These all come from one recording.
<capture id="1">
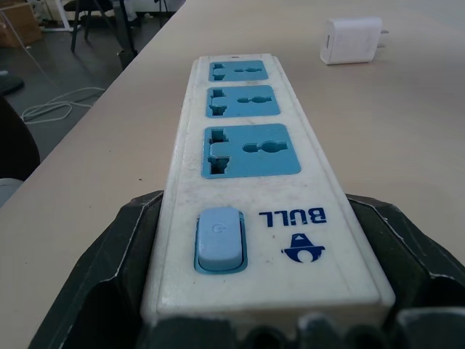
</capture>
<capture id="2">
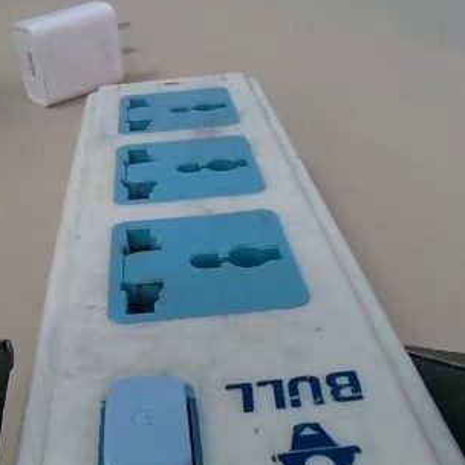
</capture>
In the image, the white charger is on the left.
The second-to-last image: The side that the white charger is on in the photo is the right.
